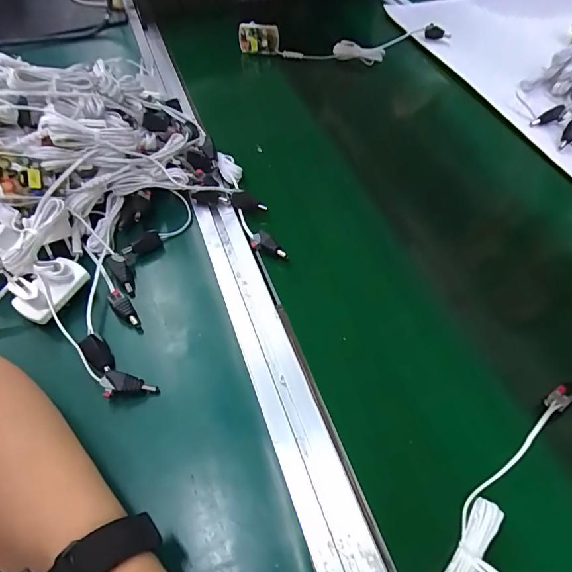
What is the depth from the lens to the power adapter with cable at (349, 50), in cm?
65.0
